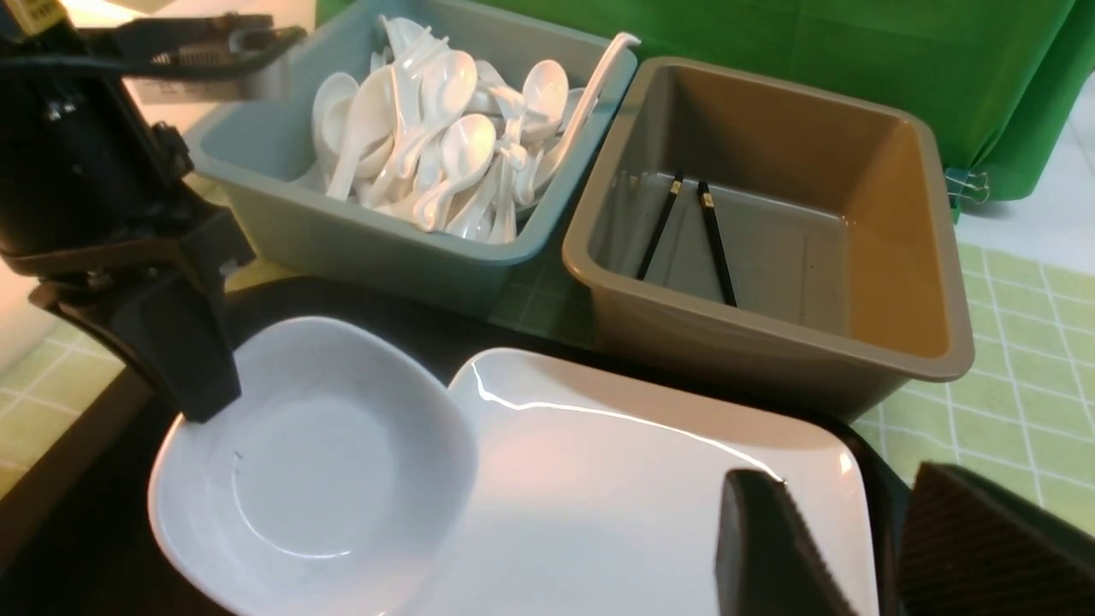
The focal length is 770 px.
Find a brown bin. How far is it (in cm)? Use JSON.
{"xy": [815, 161], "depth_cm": 63.5}
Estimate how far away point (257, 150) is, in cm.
50.4
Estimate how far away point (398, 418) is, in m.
0.356
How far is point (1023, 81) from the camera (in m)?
0.572
